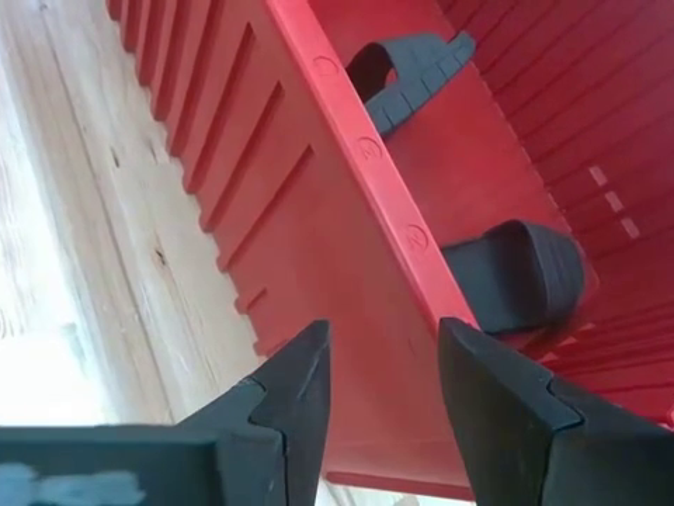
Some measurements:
Using depth, how far is the bin seen at <471, 158> from the surface at <403, 236>? I need it in m.
0.391
Need depth of the surface at <49, 329> from the camera. I need it in m.
0.258
